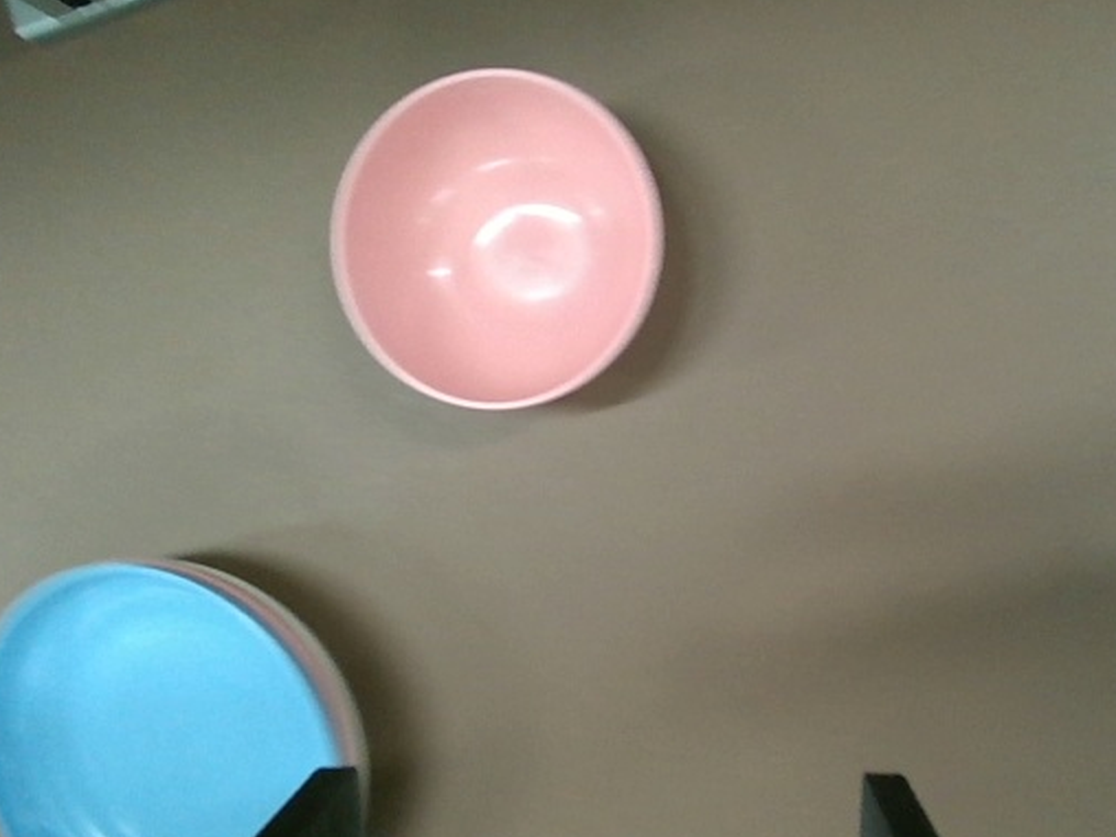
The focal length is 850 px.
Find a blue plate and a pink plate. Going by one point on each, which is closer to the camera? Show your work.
Blue plate: at (146, 723), depth ≈ 42.2 cm
Pink plate: at (497, 211), depth ≈ 37.9 cm
Depths: 37.9 < 42.2
Closer: pink plate
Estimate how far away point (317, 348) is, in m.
0.410
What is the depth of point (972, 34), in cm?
36.4
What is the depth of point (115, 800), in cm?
42.7
